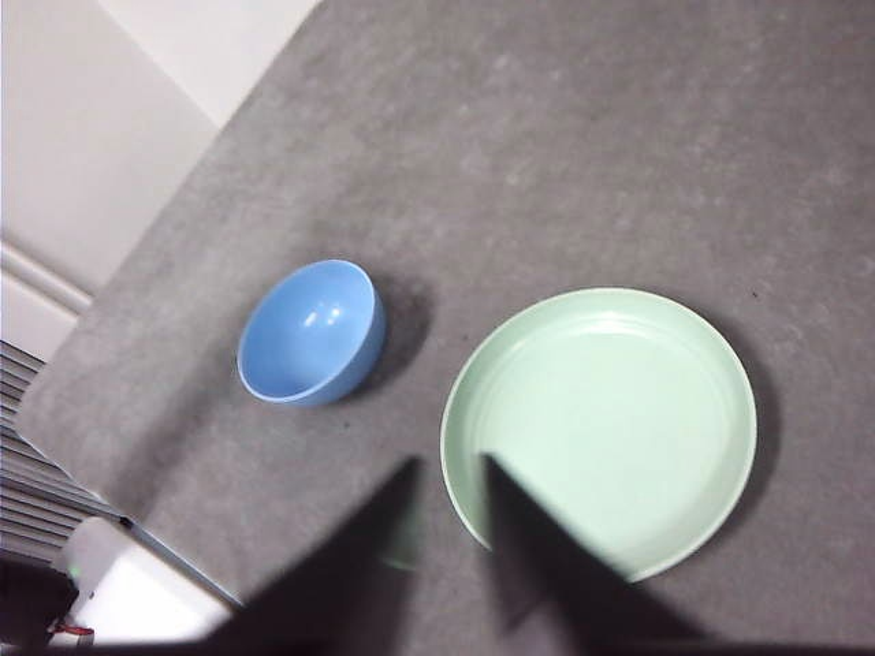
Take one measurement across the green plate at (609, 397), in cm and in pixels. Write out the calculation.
Actual size ≈ 19.6 cm
Opposite edges: (452, 392), (751, 462)
Apparent size = √((751 − 452)² + (462 − 392)²) = 307 px
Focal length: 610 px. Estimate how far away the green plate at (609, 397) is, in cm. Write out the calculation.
Distance from the camera = focal length × actual size / apparent size = 610 × 19.6 / 307 = 38.9 cm
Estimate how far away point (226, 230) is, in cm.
75.6
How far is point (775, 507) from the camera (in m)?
0.347
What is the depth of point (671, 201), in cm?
48.3
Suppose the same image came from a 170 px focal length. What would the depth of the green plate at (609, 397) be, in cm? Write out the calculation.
Distance from the camera = focal length × actual size / apparent size = 170 × 19.6 / 307 = 10.9 cm
